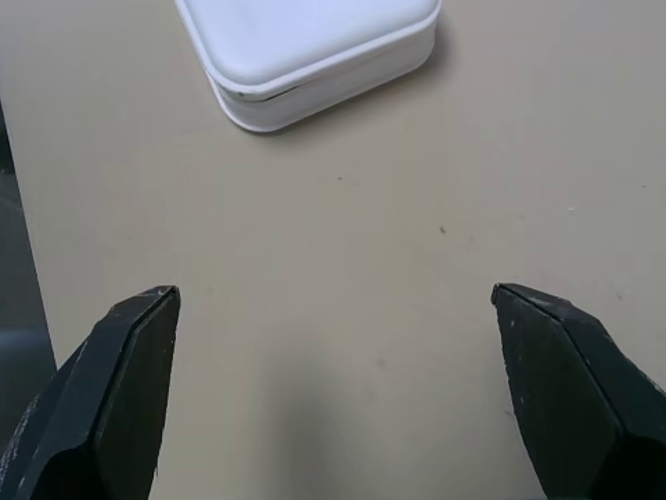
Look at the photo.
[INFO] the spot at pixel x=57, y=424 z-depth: 7.3 cm
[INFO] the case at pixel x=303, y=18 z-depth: 19.4 cm
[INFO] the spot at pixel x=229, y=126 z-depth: 20.5 cm
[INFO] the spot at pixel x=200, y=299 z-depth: 18.6 cm
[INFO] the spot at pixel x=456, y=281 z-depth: 18.7 cm
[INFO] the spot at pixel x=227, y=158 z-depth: 20.1 cm
